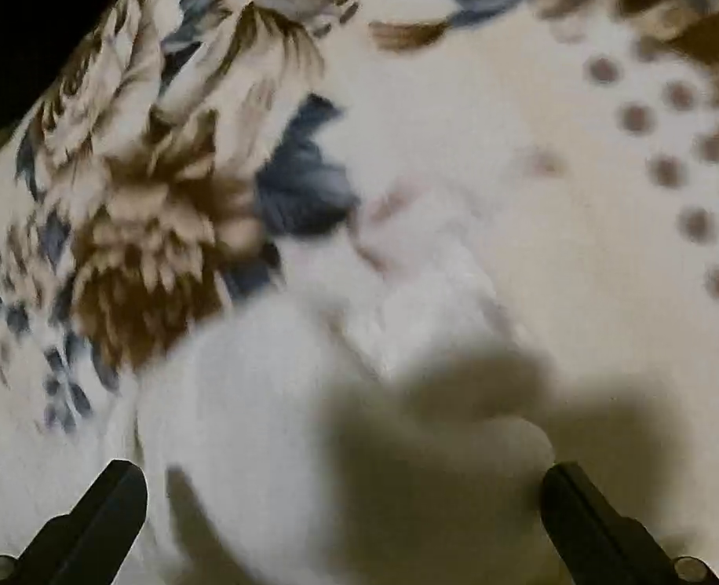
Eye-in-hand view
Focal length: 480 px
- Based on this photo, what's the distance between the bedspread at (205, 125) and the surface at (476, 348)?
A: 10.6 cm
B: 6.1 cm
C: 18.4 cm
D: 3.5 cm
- C: 18.4 cm
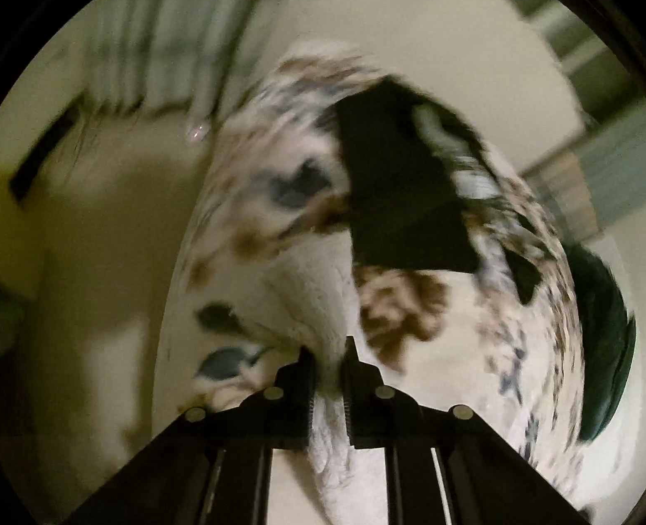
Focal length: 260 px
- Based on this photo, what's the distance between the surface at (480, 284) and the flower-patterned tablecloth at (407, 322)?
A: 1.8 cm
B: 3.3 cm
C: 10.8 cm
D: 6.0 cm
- C: 10.8 cm
